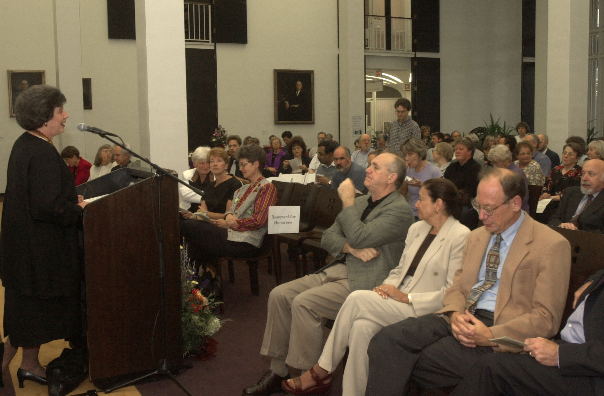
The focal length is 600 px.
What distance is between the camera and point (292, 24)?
14.7 m

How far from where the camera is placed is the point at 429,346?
2599mm

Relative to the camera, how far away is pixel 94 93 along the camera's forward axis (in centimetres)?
1322

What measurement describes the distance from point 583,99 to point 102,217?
24.5 feet

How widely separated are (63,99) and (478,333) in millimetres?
2461

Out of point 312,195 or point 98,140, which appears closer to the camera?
point 312,195

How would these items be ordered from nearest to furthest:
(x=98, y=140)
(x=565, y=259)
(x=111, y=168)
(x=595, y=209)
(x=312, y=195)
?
(x=565, y=259) < (x=595, y=209) < (x=312, y=195) < (x=111, y=168) < (x=98, y=140)

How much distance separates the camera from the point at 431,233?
3.11 metres

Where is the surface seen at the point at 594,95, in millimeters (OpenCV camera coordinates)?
(7624, -2663, 15443)

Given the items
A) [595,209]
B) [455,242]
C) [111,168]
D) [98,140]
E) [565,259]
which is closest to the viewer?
[565,259]

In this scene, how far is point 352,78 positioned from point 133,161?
6.04 m

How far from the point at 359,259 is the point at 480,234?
0.76 meters

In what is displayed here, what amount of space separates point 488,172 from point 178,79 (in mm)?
3108

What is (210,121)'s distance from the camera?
556 inches

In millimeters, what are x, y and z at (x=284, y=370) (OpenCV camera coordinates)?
(-97, 944, 3292)

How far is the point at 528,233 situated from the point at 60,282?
2362 mm

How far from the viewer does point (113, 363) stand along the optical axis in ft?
10.8

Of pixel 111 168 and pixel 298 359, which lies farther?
pixel 111 168

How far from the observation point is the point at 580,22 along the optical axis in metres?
8.29

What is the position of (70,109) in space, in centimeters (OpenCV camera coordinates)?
(-398, -153, 1030)

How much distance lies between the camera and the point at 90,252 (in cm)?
316

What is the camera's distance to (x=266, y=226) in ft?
15.7

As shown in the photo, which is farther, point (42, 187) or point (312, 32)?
point (312, 32)
